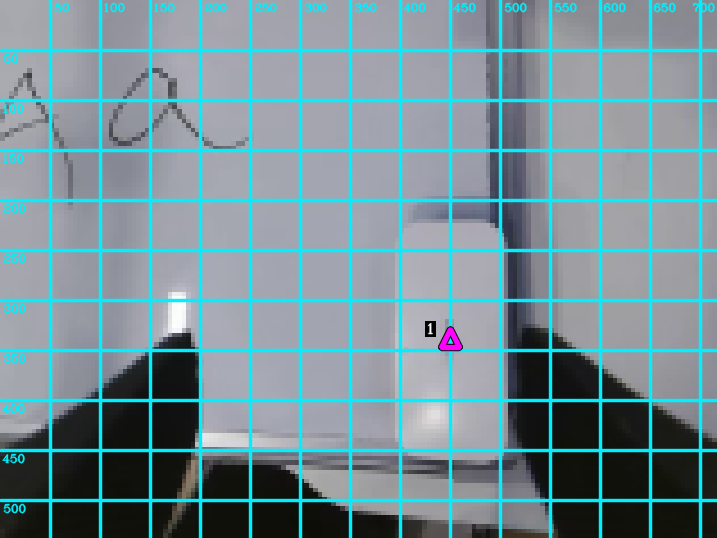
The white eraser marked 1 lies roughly 18cm from the fingertips.
